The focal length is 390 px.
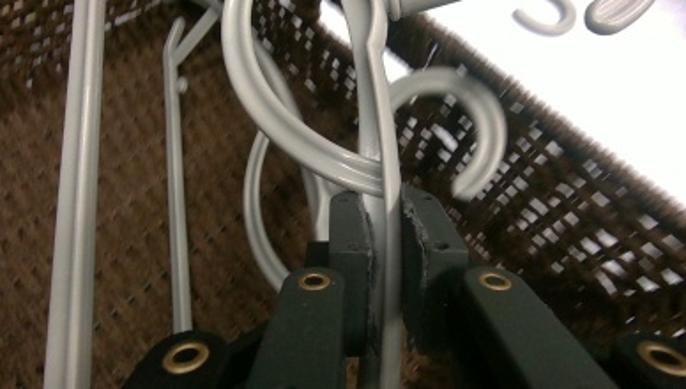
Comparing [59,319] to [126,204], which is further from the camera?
[126,204]

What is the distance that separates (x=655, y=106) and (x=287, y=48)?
31.6 cm

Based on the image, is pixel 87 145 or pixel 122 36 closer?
pixel 87 145

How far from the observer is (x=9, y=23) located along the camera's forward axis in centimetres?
24.7

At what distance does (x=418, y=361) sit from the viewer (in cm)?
21.8

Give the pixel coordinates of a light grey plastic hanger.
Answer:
(379, 117)

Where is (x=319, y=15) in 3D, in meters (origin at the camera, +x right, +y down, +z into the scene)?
(-0.014, -0.106, 0.227)

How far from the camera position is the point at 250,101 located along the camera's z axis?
0.10 m

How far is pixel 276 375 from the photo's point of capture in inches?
2.00

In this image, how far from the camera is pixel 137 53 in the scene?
0.29 meters

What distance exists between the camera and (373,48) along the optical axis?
11.6 cm

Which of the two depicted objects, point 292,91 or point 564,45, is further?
point 564,45

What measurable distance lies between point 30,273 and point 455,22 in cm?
37.0

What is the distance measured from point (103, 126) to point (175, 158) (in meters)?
0.06

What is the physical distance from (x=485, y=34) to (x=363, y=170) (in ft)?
1.02

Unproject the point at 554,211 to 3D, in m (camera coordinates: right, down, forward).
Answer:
(0.101, 0.008, 0.181)

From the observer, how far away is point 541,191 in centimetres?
17.9

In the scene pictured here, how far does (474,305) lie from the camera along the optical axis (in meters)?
0.07
